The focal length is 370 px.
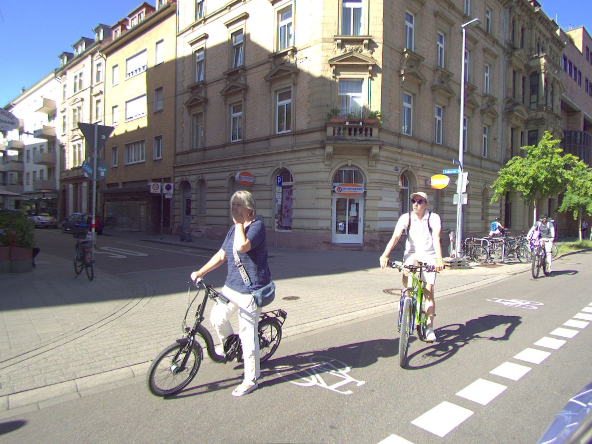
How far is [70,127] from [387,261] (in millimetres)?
39592

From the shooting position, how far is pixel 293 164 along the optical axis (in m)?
17.3

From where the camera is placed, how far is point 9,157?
50.8m

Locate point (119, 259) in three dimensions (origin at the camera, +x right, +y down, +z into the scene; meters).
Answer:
(-6.13, 1.25, 12.62)

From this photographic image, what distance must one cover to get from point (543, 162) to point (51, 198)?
49503mm

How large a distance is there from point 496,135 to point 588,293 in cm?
1882

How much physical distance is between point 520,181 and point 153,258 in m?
20.2

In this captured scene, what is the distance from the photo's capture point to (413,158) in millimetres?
17797

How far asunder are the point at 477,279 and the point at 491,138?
17.6m

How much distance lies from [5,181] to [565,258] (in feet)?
214

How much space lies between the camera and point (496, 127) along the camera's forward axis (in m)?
24.2

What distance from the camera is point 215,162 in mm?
20910

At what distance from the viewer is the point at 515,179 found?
20433 mm

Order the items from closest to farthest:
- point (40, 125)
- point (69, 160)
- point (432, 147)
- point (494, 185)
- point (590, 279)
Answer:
point (590, 279) → point (432, 147) → point (494, 185) → point (69, 160) → point (40, 125)

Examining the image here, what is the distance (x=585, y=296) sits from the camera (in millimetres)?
7747

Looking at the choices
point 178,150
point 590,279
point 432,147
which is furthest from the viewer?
point 178,150

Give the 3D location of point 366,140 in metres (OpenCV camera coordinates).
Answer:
(2.93, -3.24, 15.26)

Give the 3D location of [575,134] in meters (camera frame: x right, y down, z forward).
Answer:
(25.59, -7.67, 34.15)

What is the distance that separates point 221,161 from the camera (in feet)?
67.5

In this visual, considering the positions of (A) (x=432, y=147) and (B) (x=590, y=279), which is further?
(A) (x=432, y=147)

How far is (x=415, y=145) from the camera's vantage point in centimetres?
1795

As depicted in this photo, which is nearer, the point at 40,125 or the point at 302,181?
the point at 302,181

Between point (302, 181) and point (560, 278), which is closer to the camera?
point (560, 278)
